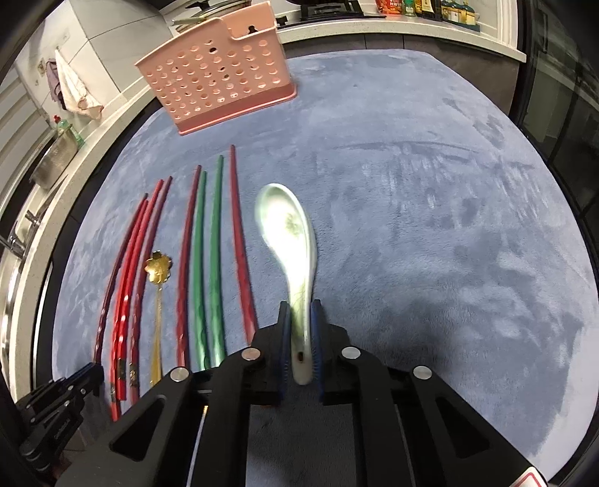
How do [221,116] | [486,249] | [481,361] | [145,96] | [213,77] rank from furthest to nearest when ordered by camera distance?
1. [145,96]
2. [221,116]
3. [213,77]
4. [486,249]
5. [481,361]

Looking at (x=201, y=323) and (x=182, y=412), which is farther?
(x=201, y=323)

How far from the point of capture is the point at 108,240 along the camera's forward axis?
0.733ft

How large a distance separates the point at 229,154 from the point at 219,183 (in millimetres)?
46

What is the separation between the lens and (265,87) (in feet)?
0.79

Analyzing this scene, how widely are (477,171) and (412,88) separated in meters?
0.16

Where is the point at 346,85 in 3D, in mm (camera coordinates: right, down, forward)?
(62, -224, 249)

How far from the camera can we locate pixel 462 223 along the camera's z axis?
0.13 meters

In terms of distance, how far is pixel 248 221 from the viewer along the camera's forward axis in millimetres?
173

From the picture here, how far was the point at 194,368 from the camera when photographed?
0.13 meters

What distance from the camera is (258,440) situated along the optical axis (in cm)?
10.0

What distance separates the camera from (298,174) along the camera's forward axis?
183 millimetres

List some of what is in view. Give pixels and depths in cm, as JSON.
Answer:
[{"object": "pink perforated utensil holder", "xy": [220, 81], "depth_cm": 22.0}]

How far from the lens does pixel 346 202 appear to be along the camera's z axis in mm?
160

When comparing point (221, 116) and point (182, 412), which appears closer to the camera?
point (182, 412)

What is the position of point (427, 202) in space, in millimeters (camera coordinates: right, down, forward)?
(89, -35, 144)

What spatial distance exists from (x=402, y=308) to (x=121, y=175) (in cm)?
44.5

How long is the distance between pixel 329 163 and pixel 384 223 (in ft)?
0.24
